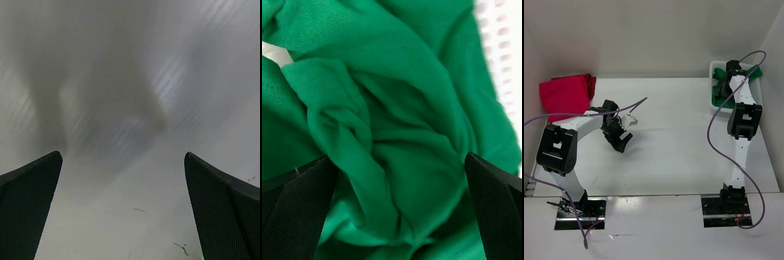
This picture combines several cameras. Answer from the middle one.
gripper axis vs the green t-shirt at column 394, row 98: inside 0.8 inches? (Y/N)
N.
